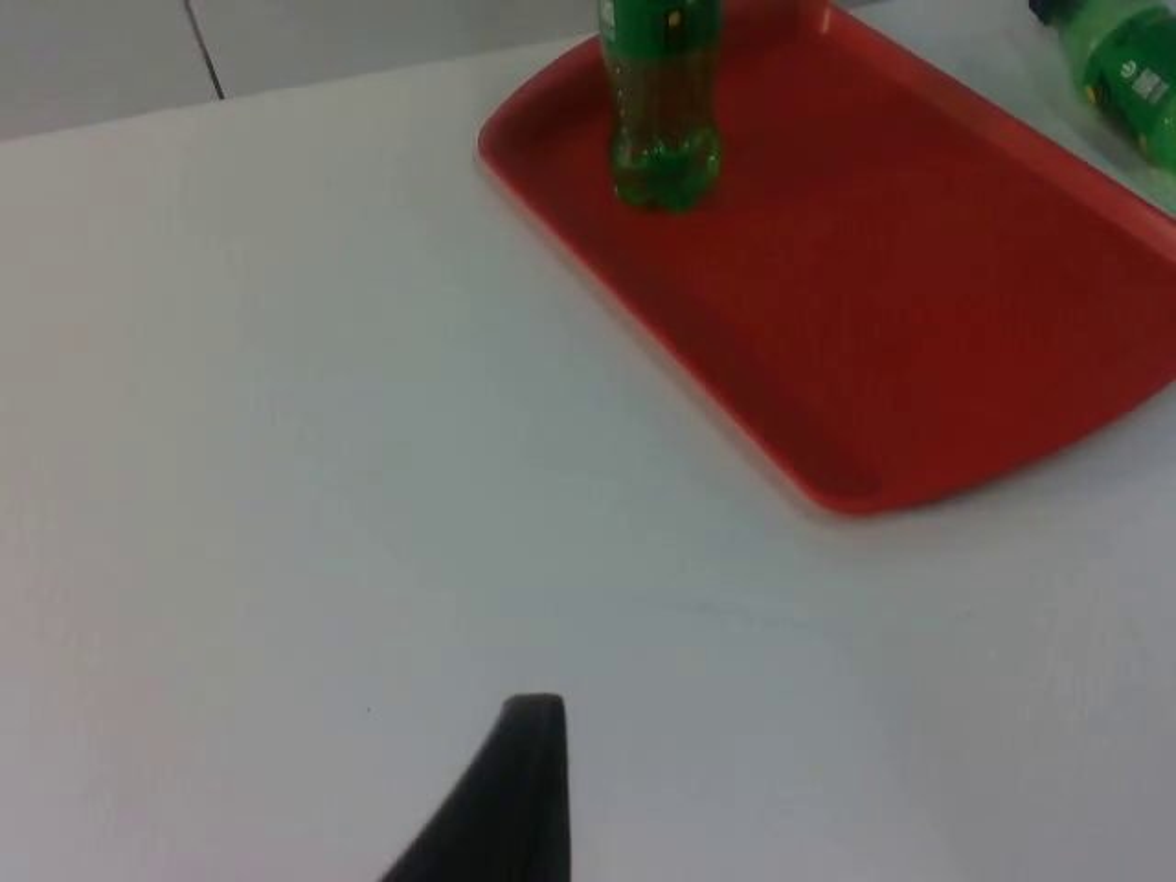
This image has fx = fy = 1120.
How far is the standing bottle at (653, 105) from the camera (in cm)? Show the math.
Physical size ≈ 5.2 cm
Edge pixels: (612, 105), (713, 105)
Size in pixels = 713 − 612 = 101 px
Depth = focal length × physical size / size in pixels = 1120 × 5.2 / 101 = 57.7 cm
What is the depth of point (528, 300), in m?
0.581
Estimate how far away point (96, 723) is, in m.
0.442
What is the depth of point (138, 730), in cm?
43.9
